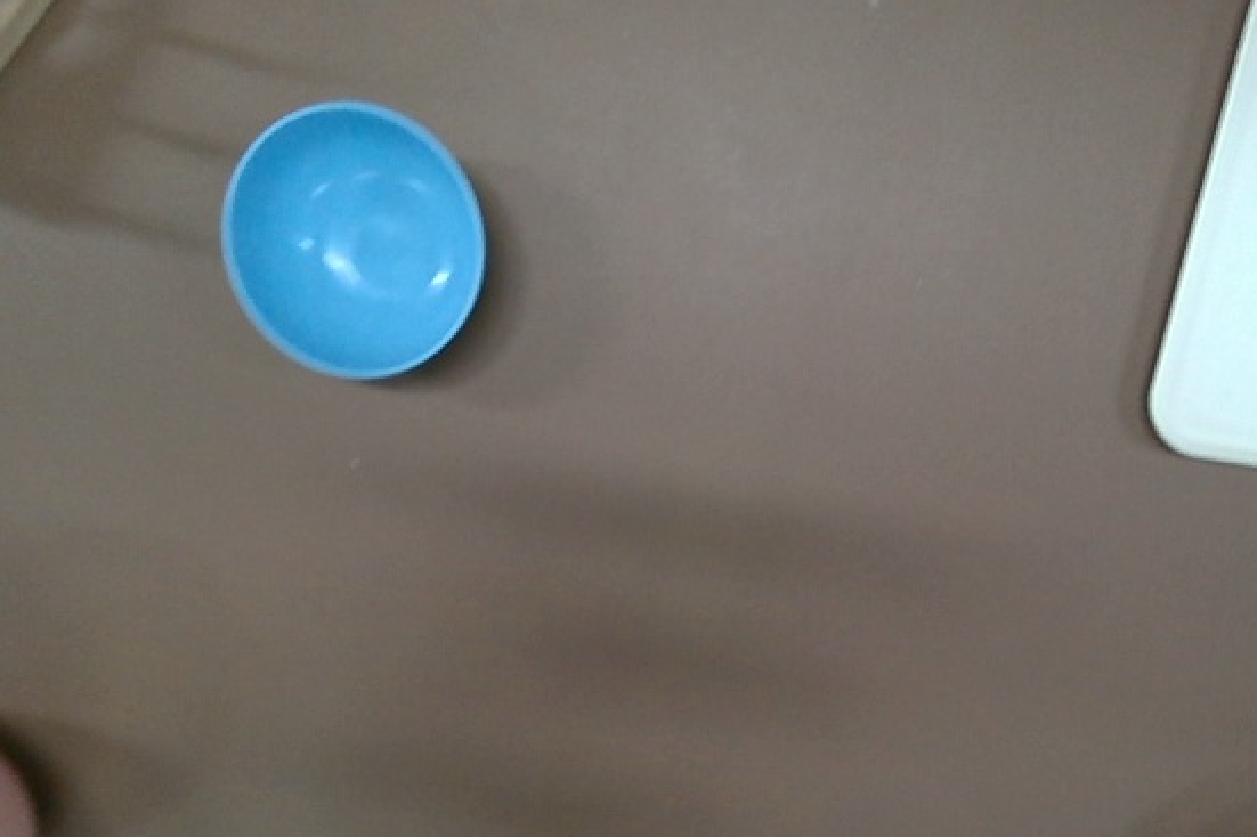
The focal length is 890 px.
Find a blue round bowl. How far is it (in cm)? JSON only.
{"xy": [352, 217], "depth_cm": 48.5}
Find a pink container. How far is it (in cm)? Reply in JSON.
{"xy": [1, 833], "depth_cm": 52.0}
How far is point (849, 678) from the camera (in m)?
0.55
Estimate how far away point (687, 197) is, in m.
0.49
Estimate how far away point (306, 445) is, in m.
0.53
